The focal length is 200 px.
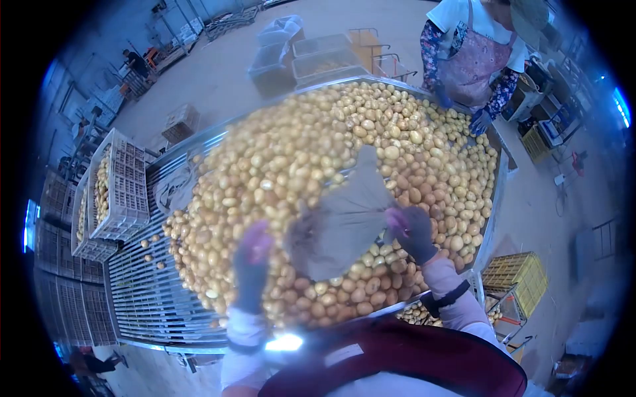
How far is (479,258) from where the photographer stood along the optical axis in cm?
51.3

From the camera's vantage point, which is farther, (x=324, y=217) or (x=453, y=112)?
(x=453, y=112)

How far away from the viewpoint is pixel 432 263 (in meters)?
0.38

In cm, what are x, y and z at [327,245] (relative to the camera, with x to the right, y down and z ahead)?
(-0.5, 12.2, 58.7)

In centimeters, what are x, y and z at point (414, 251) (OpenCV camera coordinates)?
(18.4, 10.4, 40.4)

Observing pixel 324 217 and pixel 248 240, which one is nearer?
pixel 248 240

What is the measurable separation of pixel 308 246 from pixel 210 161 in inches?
21.18

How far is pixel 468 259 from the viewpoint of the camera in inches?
21.33

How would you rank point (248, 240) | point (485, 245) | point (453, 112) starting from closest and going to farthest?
point (248, 240) → point (485, 245) → point (453, 112)

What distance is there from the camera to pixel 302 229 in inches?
23.48

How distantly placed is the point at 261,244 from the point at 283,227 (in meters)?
0.29

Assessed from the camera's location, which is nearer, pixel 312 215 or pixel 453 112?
pixel 312 215

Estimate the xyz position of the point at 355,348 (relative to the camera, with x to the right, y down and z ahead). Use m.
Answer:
(0.044, 0.242, 0.273)

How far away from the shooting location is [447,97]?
2.449 ft

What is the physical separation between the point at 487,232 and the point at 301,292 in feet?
2.10

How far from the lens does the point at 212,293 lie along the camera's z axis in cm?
57.1

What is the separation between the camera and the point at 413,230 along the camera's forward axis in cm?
40.1

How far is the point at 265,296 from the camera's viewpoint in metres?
0.54

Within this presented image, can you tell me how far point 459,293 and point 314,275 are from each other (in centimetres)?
38.2

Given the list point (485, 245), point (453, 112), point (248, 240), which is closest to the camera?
point (248, 240)

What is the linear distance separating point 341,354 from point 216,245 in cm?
49.4

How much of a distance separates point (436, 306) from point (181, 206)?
0.97 meters

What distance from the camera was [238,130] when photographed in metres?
0.84
